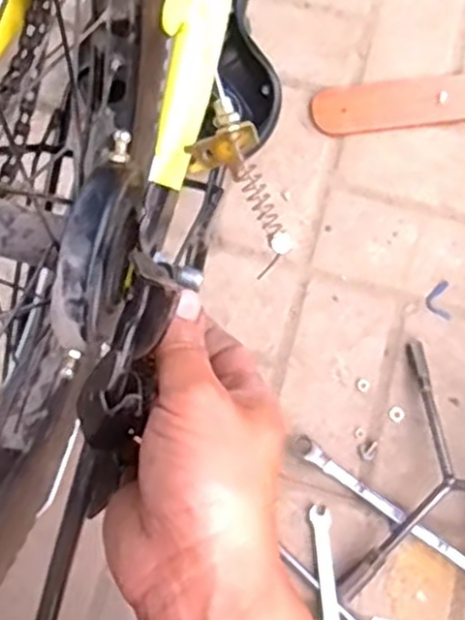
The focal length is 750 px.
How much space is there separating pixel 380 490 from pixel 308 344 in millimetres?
149

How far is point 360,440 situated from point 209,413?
444 millimetres

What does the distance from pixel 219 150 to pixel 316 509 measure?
0.406m

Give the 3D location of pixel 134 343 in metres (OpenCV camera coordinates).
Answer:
(-0.039, 0.013, 0.297)

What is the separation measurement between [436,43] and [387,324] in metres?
0.321

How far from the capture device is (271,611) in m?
0.249

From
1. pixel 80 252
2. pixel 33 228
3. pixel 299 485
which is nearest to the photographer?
pixel 80 252

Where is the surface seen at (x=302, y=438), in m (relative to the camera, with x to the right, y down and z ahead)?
(0.063, 0.115, 0.674)

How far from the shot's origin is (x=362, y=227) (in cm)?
74.7

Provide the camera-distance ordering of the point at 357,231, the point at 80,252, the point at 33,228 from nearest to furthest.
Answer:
the point at 80,252 < the point at 33,228 < the point at 357,231

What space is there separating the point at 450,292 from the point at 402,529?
9.16 inches

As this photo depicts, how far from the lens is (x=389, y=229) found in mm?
748

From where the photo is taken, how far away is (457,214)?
2.483ft

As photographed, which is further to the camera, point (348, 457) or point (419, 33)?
point (419, 33)

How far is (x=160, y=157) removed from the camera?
0.323m

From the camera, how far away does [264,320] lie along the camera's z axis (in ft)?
2.348

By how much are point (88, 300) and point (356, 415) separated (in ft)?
1.462

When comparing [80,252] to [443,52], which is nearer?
[80,252]

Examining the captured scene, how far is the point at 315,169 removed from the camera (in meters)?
0.761

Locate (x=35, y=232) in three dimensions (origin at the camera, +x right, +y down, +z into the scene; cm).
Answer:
(-8.6, -3.4, 32.5)

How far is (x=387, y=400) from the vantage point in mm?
699

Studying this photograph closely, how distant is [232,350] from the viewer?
339 mm

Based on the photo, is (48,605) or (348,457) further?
(348,457)
